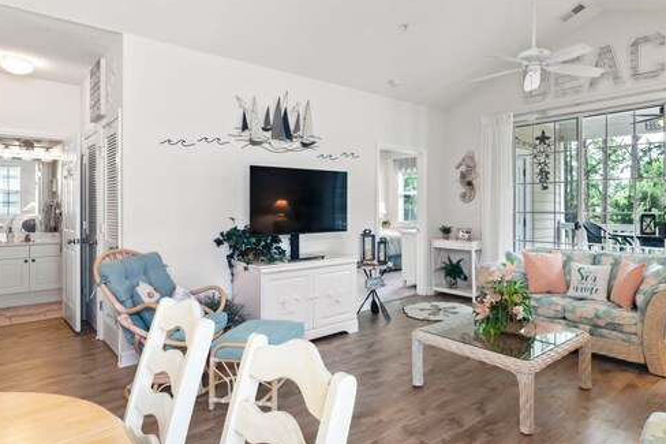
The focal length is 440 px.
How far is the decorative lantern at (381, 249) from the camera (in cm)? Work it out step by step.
Opposite edges: (382, 236), (382, 265)
True size ≈ 36.4 cm
Apparent size = 265 - 236 = 29 px
Depth = focal length * true size / apparent size = 440 * 36.4 / 29 = 552.3 cm
